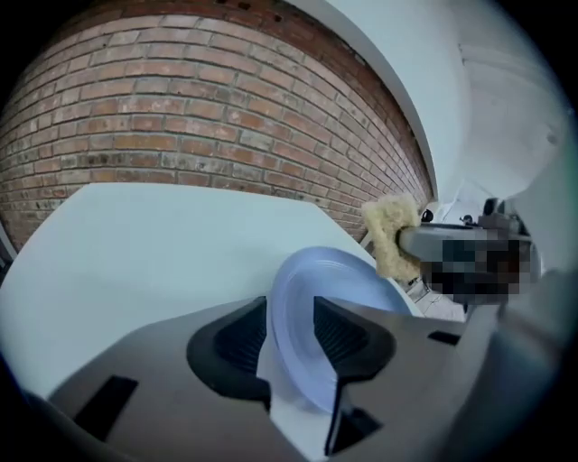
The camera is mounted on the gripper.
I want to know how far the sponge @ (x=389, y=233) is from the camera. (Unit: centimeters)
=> About 11 cm
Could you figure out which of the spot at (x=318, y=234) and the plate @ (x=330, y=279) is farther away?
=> The spot at (x=318, y=234)
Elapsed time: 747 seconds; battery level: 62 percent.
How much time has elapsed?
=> The elapsed time is 747 seconds.
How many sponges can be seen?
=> There is one sponge.
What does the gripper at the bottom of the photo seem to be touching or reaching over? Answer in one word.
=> Plate
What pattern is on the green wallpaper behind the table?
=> It's a brick wall, not green wallpaper.
